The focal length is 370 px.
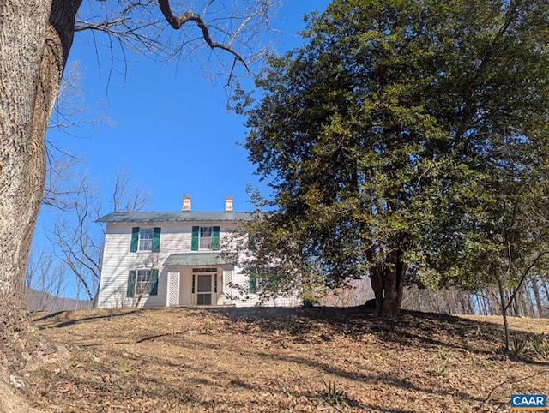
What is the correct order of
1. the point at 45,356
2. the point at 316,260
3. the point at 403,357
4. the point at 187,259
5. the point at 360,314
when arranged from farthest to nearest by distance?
the point at 187,259 > the point at 360,314 > the point at 316,260 > the point at 403,357 > the point at 45,356

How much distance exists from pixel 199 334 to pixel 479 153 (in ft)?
23.1

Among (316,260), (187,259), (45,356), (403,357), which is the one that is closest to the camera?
(45,356)

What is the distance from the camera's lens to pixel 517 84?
7027mm

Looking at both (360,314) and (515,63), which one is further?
(360,314)

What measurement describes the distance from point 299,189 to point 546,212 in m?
4.61

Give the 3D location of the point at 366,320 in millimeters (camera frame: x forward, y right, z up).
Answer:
(8883, 2241, -2762)

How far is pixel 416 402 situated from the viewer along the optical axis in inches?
165

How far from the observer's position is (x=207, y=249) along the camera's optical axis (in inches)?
742

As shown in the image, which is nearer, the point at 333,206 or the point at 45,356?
the point at 45,356

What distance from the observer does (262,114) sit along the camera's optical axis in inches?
365

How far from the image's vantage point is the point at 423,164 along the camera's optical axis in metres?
6.61

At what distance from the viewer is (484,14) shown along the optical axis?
741 centimetres

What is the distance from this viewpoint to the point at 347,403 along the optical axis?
4.00 metres

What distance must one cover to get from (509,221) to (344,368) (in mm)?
3989

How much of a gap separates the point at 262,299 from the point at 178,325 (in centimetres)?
217

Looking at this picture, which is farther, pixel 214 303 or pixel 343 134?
pixel 214 303

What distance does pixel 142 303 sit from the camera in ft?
58.2

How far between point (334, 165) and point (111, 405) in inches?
238

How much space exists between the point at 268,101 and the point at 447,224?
16.8 ft

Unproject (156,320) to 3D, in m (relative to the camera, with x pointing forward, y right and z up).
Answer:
(9.45, -3.05, -2.94)

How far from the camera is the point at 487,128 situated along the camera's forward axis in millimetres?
7543

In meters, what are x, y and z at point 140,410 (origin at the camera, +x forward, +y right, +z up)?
(3.52, -1.29, -1.96)
